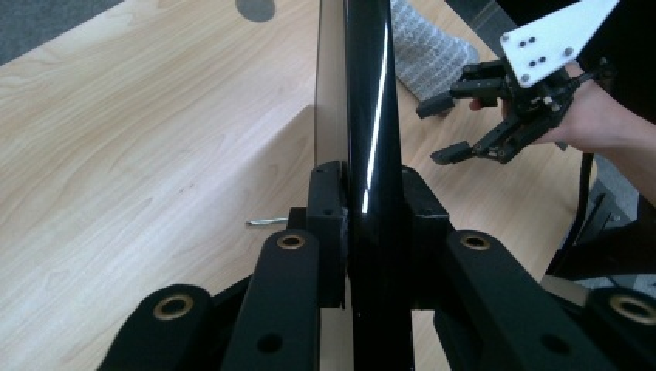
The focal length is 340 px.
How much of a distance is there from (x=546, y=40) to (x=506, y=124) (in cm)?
8.2

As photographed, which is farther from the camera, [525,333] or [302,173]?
[302,173]

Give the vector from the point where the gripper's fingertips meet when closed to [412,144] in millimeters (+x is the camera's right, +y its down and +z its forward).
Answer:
(99, -55, 324)

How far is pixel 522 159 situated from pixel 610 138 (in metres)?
0.157

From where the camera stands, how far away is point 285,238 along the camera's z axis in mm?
78

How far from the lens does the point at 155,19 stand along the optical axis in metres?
0.375

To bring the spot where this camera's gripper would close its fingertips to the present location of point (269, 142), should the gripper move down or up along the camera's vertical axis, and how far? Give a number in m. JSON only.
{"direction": "up", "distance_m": 0.050}

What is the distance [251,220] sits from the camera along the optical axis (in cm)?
35.5

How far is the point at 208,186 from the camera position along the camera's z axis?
35.0 centimetres

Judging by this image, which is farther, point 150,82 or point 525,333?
point 150,82

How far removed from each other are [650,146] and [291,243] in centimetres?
40.6

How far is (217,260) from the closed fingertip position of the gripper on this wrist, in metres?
0.265

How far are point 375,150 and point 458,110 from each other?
43.4cm

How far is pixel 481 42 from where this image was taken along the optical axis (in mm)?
516

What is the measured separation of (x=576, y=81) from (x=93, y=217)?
0.444 meters

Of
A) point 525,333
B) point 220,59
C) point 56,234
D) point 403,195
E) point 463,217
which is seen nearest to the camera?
point 525,333

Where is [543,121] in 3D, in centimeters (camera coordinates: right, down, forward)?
(19.4, -5.8, 30.1)

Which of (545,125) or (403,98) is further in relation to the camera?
(403,98)

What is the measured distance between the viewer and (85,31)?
350 millimetres

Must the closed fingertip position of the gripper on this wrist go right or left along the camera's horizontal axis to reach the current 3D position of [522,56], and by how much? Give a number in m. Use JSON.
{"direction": "right", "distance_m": 0.148}

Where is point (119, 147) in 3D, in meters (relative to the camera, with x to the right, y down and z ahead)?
(-0.208, -0.038, 0.334)

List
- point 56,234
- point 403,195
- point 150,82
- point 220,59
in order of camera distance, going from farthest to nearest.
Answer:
1. point 220,59
2. point 150,82
3. point 56,234
4. point 403,195

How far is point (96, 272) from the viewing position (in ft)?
0.999

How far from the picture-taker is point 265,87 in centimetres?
39.4

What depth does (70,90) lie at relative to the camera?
333 millimetres

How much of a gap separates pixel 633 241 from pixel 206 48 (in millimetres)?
607

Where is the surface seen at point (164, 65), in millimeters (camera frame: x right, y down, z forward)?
(-179, -131, 366)
